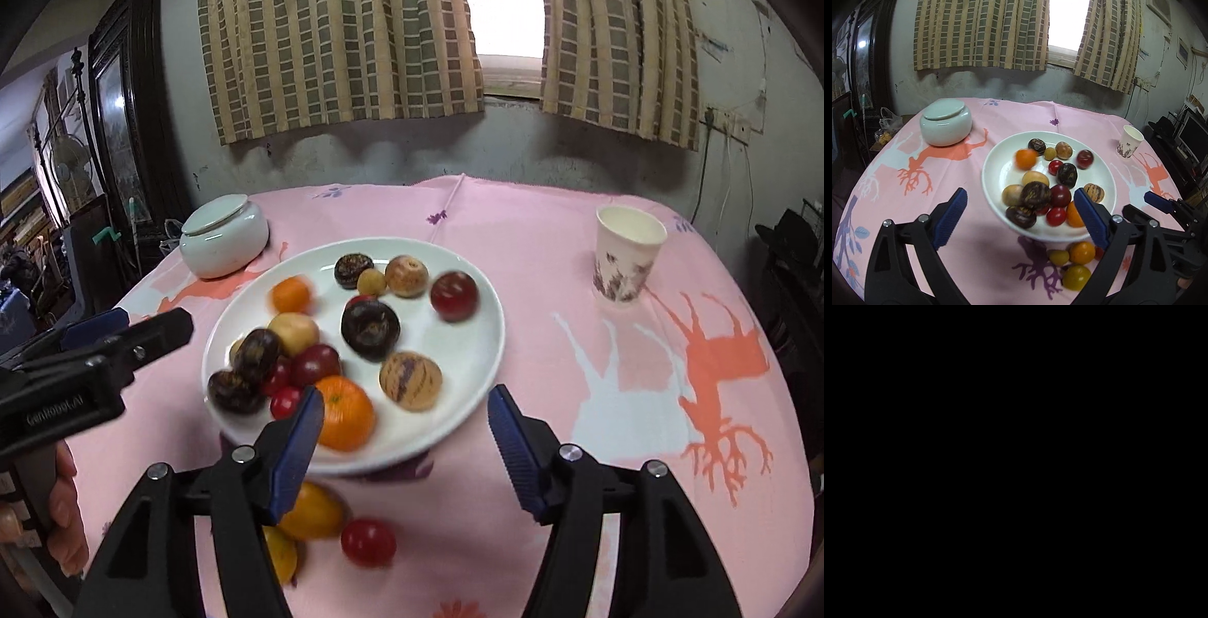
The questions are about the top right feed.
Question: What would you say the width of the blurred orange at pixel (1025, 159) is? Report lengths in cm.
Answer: ~4.2 centimetres

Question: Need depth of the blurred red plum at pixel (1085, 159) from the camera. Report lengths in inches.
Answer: ~11.2 inches

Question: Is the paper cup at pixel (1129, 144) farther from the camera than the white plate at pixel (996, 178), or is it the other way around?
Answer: the paper cup

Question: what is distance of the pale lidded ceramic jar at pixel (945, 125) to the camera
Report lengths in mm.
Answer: ~283 millimetres

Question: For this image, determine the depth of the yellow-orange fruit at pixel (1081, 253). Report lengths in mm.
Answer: ~141 millimetres

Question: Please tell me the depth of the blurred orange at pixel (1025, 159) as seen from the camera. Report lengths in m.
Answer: ~0.263 metres

